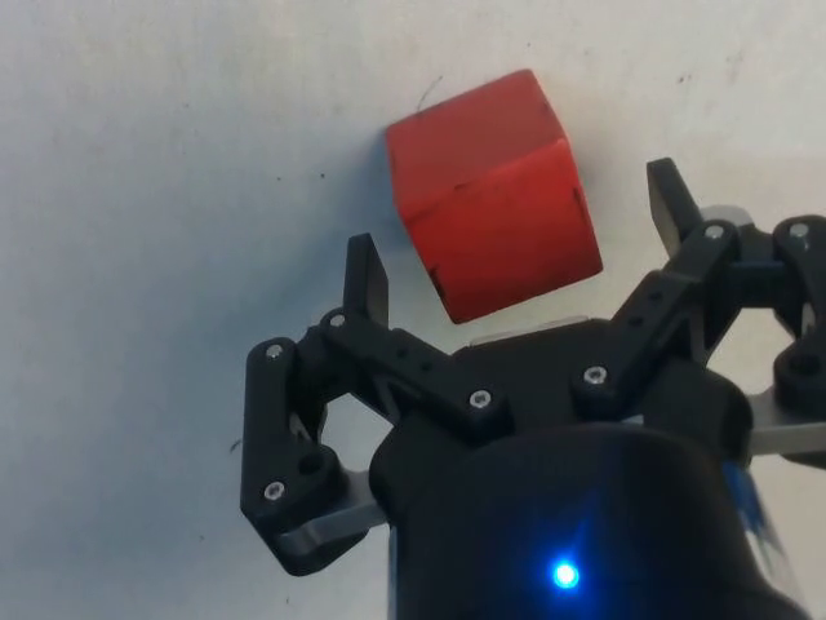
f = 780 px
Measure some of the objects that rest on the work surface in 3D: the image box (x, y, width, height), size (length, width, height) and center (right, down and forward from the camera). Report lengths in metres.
red cube: [386, 70, 215, 253]; [0.048, 0.047, 0.052]; [0.023, -0.036, 0.243] m

